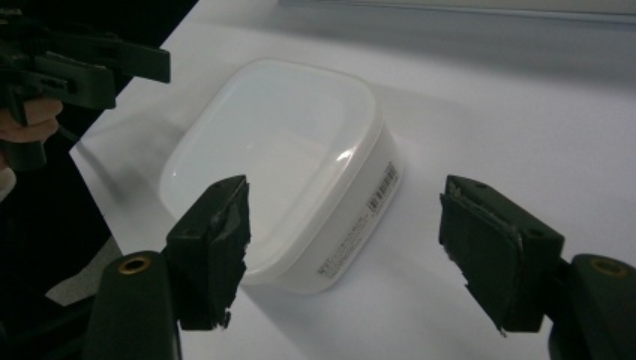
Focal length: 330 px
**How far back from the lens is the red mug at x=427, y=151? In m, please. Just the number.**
Not visible.

**Camera distance of the surface at x=335, y=257? In m, please. Just the number.**
0.170

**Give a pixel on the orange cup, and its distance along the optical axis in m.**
Not visible.

**How far back from the lens is the surface at x=428, y=242? In m, please. Just the number.**
0.173

